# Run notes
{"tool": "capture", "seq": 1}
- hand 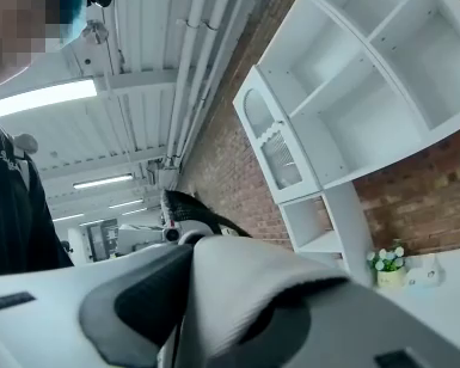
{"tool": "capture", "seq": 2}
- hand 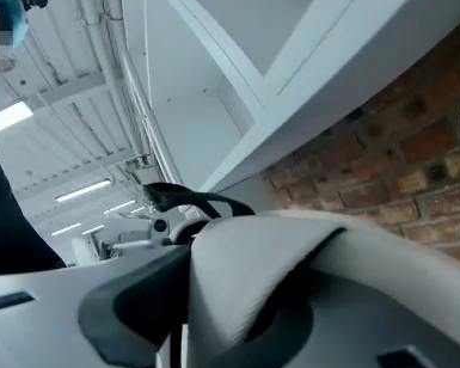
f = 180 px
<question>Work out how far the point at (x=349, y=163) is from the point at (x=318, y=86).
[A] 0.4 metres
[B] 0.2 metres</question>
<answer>[A]</answer>
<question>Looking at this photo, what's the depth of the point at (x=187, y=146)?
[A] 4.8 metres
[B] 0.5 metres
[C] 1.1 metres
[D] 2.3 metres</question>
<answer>[B]</answer>
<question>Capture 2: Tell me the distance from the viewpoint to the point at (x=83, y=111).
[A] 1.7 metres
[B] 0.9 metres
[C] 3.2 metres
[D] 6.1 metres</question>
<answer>[A]</answer>
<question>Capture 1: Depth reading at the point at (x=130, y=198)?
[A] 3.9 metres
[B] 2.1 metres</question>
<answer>[A]</answer>
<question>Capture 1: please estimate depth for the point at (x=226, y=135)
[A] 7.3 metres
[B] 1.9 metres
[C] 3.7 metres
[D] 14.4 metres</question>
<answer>[B]</answer>
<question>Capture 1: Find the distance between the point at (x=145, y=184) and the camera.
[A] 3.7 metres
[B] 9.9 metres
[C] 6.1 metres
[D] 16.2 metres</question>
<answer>[A]</answer>
